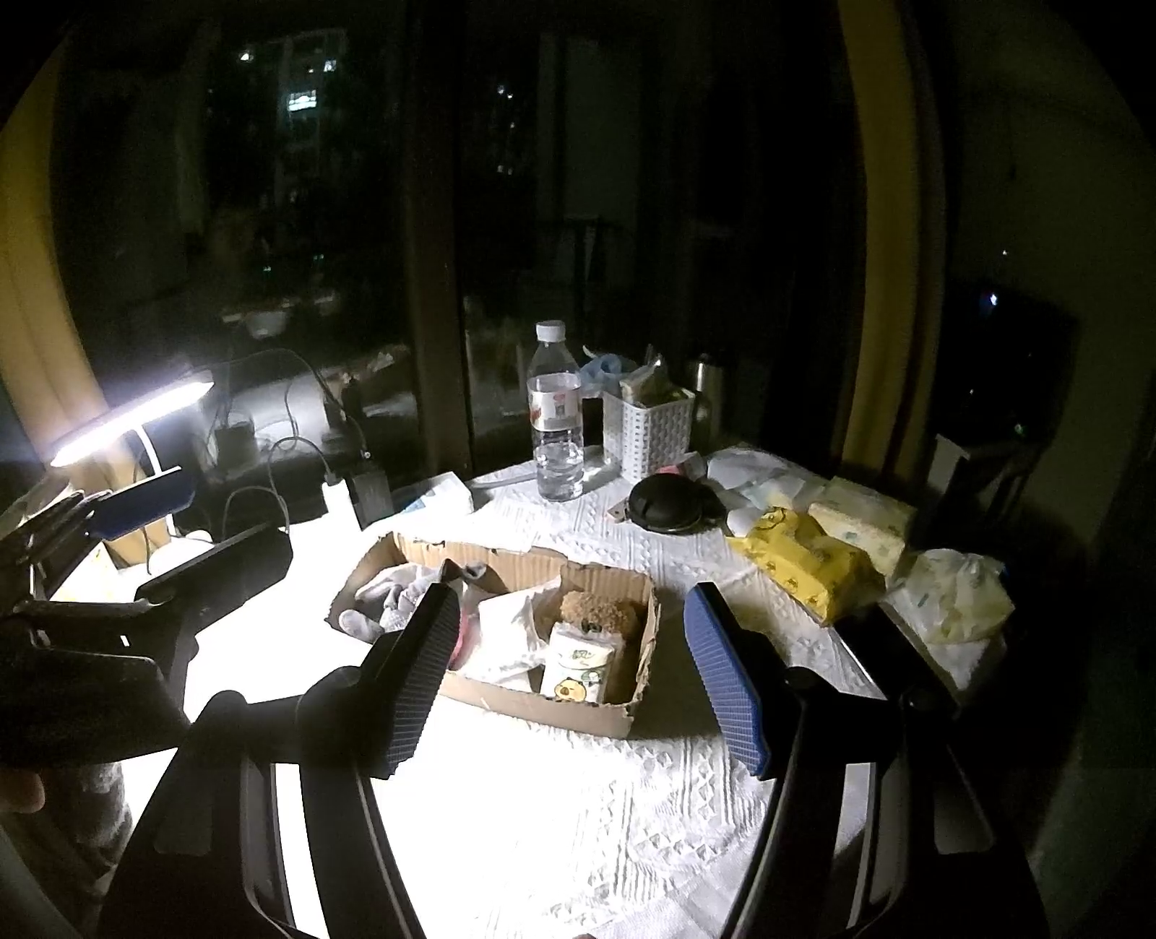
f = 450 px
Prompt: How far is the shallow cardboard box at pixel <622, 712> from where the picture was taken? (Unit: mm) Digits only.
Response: 262

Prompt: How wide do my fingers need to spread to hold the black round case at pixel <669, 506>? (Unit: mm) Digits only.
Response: 71

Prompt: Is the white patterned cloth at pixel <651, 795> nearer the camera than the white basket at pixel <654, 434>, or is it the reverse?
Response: white patterned cloth

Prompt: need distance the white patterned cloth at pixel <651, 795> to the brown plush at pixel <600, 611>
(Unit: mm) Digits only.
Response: 155

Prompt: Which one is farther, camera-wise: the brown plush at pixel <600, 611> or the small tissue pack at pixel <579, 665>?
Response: brown plush

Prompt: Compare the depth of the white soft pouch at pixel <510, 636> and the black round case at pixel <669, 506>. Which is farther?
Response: black round case

